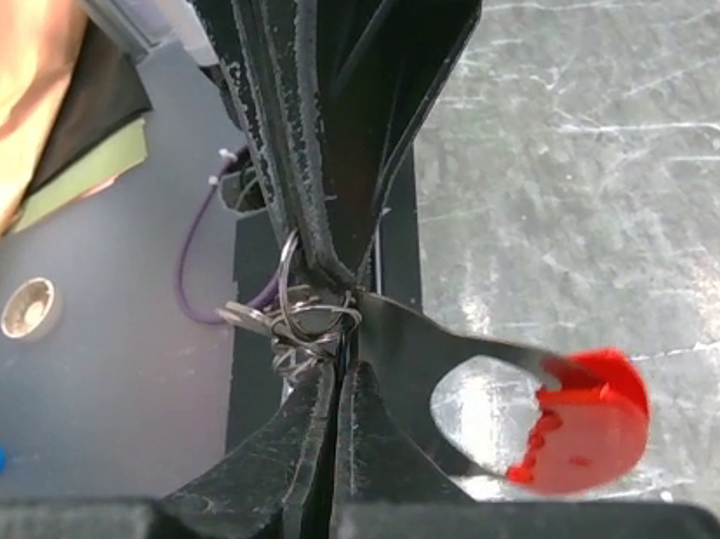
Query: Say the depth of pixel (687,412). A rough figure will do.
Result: 38 cm, roughly.
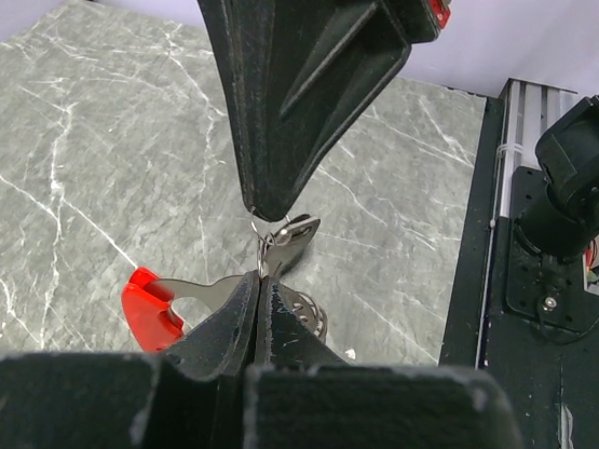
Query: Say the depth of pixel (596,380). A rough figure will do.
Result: 36 cm, roughly.
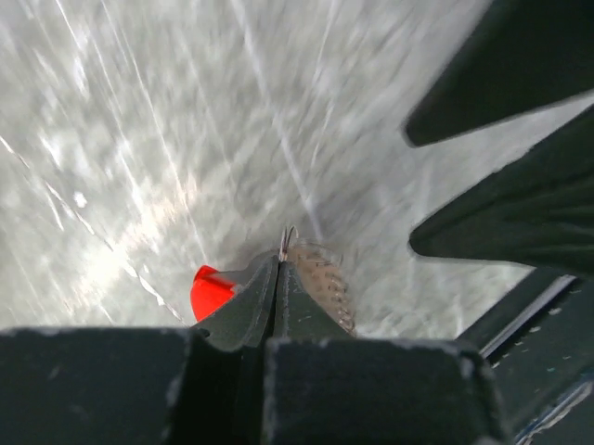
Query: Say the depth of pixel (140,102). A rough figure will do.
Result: 24 cm, roughly.
